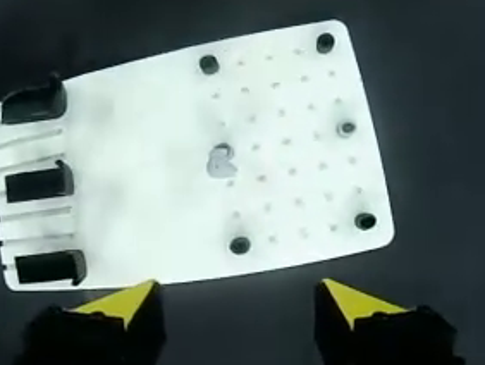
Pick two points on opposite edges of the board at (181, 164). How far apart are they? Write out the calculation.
Physical span ~ 15.9 cm
Opposite edges: (160, 55), (205, 280)
Apparent span = sqrt((205 - 160)**2 + (280 - 55)**2) = 229 px
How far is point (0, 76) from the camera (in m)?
0.266
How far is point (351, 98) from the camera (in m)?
0.237
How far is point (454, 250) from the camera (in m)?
0.223
